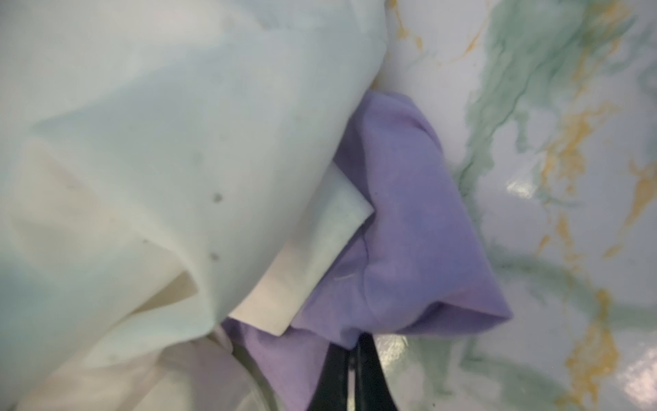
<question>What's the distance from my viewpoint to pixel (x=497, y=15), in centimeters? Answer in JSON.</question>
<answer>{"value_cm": 9.4}</answer>
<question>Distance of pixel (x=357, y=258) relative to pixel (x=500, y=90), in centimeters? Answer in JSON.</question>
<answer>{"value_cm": 8.5}</answer>
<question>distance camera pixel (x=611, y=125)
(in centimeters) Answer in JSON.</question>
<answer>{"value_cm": 7.7}</answer>
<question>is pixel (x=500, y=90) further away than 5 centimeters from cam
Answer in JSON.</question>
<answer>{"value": true}</answer>
